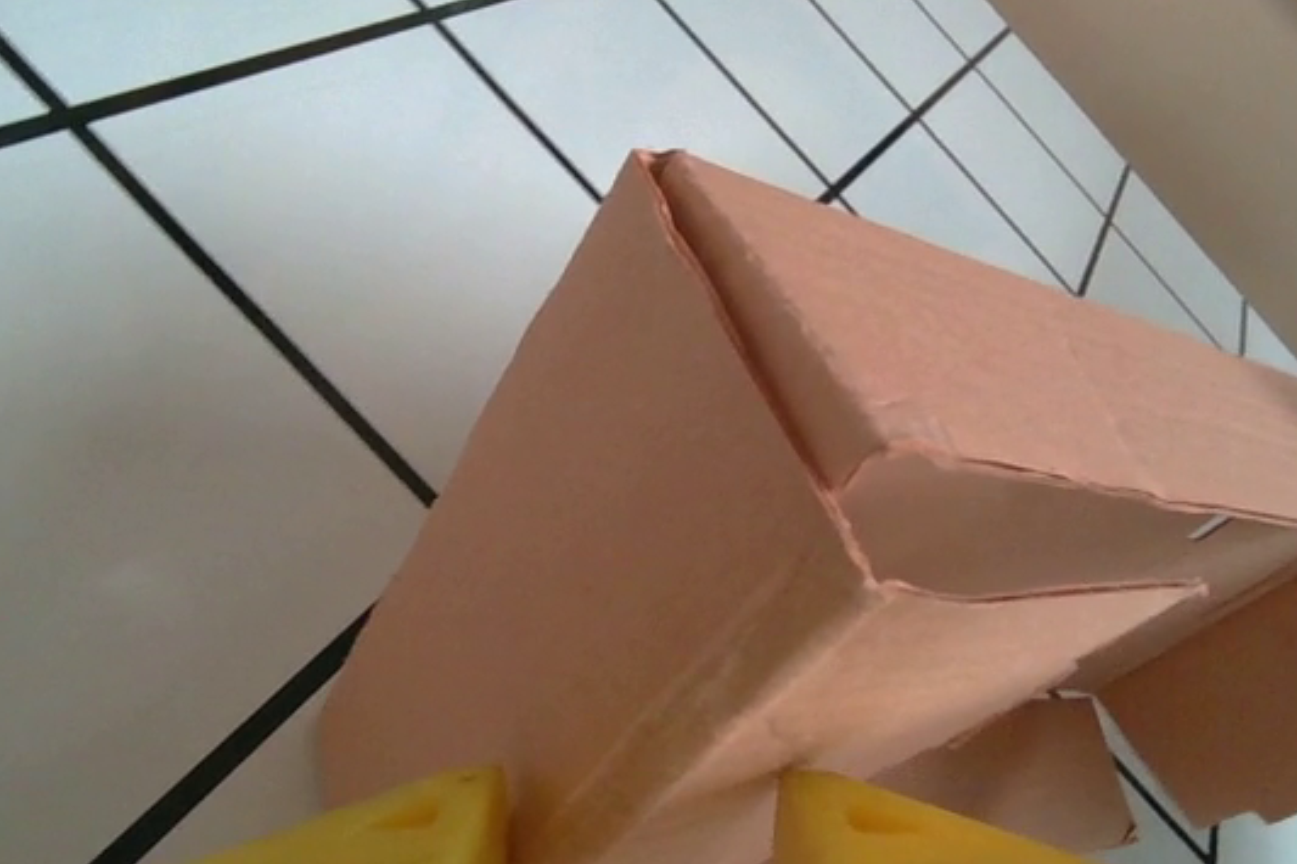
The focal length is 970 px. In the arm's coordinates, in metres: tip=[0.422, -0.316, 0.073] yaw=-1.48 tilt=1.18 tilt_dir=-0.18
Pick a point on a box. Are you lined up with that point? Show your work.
Box: at (682, 509)
Going straight down, the gripper lands at: (642, 816)
Offset right in the image ≈ -0.018 m, after correcting for the viewing angle (in raw pixels, the point is right of the landing spot)
Offset up in the image ≈ 0.011 m
Image right, in the arm's axes = (cos(yaw), sin(yaw)) = (cos(-1.48), sin(-1.48)) = (0.091, -0.996)
Image up, in the arm's axes = (-sin(yaw), cos(yaw)) = (0.996, 0.091)
Move = offset right × image right + offset up × image up = -0.018 × (0.091, -0.996) + 0.011 × (0.996, 0.091) = (0.009, 0.019) m
New position = tip + move = (0.422, -0.316) + (0.009, 0.019) = (0.431, -0.297) m
Length of the move = √(0.009² + 0.019²) = 0.021 m
Lined up (within 0.02 m)? 0.021 ≥ 0.02, so no
